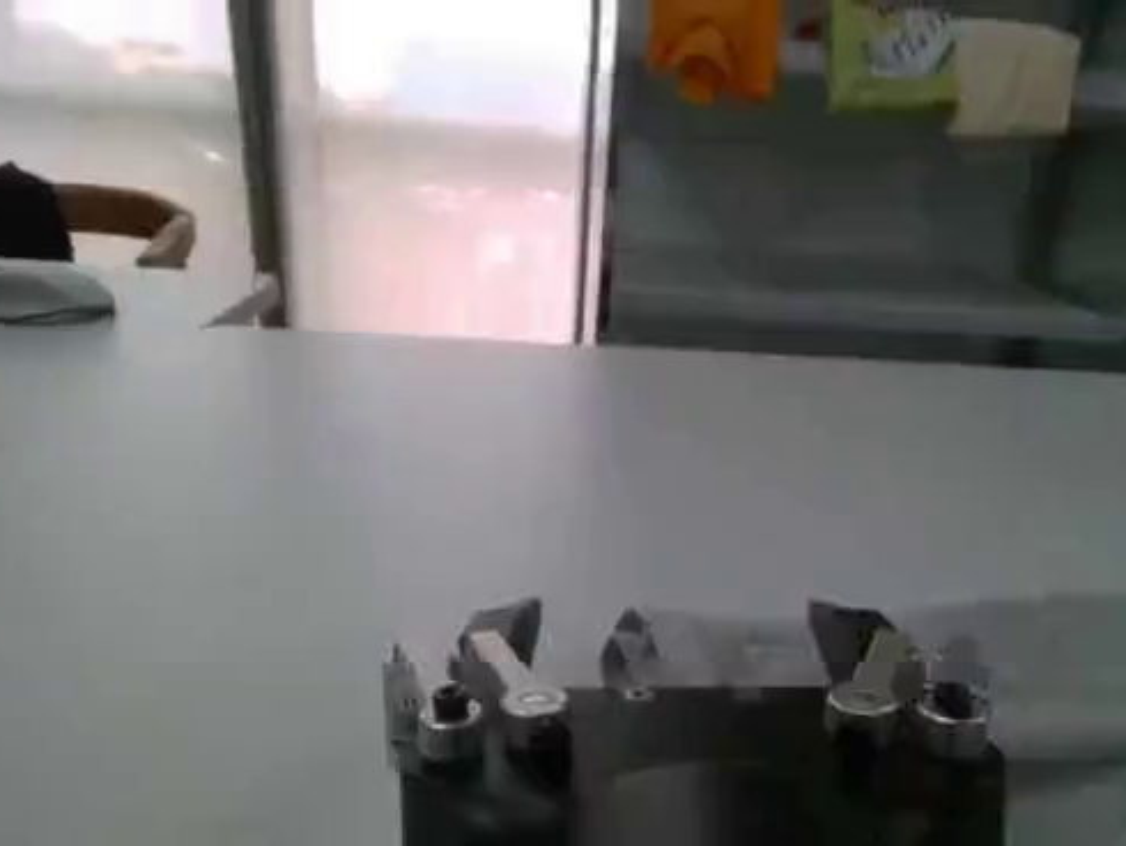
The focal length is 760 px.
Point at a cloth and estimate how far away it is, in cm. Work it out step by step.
Pixel: (713, 35)
Edges: (651, 52), (777, 52)
Span in the image = 777 - 651 = 126 px
Physical span ≈ 17.7 cm
Depth = focal length · physical span / span in the image = 760 · 17.7 / 126 = 106.8 cm
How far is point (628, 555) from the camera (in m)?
0.348
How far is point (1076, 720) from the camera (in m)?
0.266
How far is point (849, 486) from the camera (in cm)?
43.5
